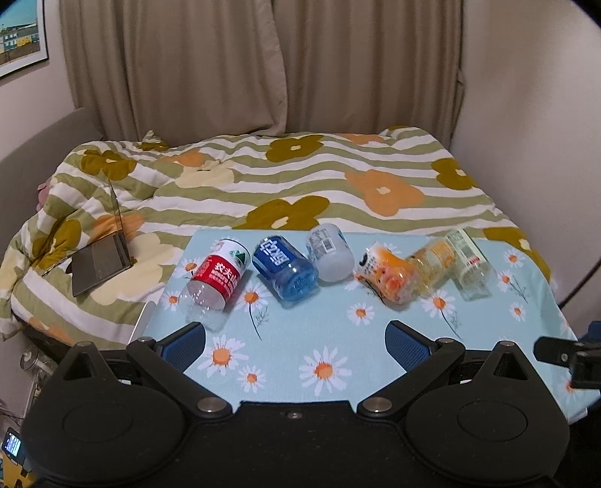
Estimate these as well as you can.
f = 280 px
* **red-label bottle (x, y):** (216, 278)
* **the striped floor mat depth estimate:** No striped floor mat in this image.
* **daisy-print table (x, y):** (301, 338)
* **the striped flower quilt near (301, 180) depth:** 96.2cm.
